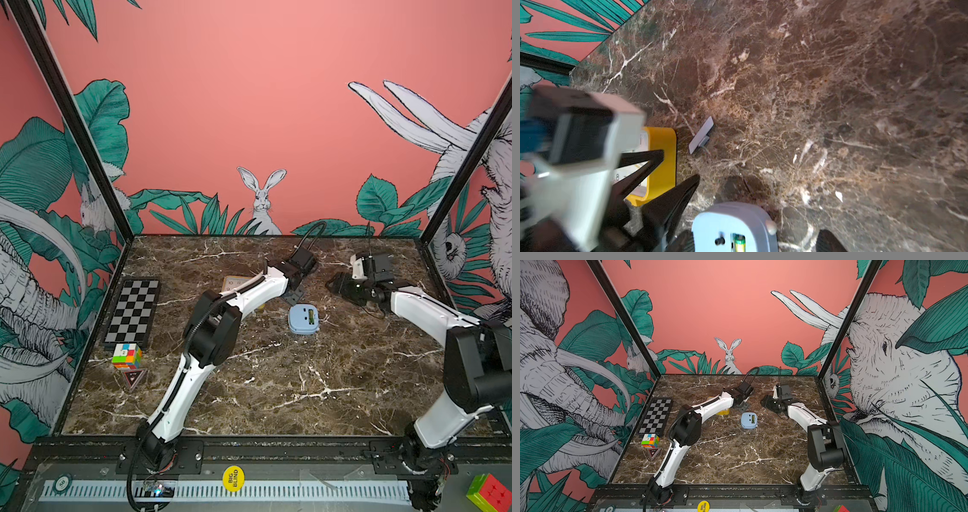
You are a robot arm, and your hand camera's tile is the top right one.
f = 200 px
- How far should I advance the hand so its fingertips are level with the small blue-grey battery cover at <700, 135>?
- 17.3 centimetres along the approach axis.
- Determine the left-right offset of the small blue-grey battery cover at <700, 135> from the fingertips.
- That's 7.5 centimetres left.
